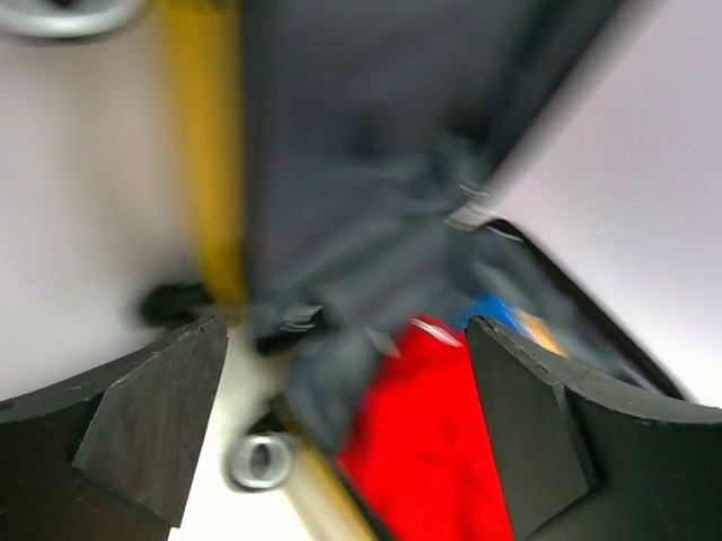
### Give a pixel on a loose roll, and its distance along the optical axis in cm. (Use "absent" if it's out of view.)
absent

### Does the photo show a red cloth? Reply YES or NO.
YES

